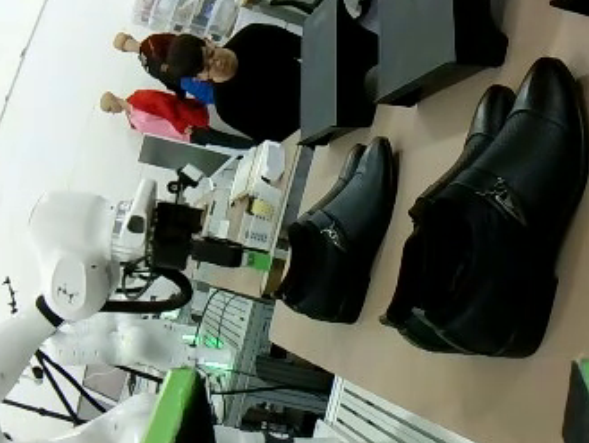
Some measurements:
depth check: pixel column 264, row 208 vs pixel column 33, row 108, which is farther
pixel column 33, row 108

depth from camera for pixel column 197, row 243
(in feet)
3.0

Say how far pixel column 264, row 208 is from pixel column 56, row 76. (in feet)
10.9

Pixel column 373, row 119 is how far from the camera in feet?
3.5

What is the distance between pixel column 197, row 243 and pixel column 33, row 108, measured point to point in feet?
14.6

